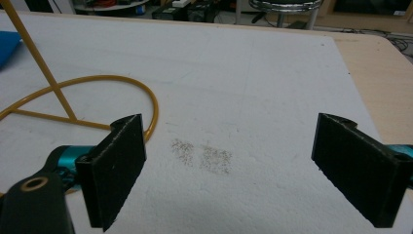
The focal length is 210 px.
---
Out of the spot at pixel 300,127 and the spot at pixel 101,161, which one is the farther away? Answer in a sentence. That would be the spot at pixel 300,127.
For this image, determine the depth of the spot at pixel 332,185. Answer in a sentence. That's 5.8 inches.
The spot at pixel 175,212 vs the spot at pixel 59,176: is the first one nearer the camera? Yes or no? No
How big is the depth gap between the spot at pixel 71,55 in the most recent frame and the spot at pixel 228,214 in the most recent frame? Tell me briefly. Roughly 6.7 inches farther from the camera.
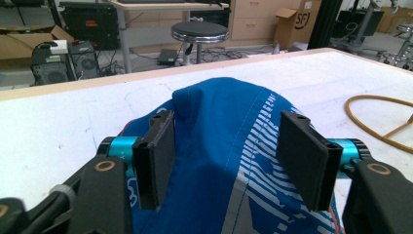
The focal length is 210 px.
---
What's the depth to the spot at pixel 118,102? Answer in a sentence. It's 11.7 inches away.
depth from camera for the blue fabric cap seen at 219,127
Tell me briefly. 4.7 inches.
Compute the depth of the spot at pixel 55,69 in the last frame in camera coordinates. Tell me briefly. Maybe 45.8 inches.
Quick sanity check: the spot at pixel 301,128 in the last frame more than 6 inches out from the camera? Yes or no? No
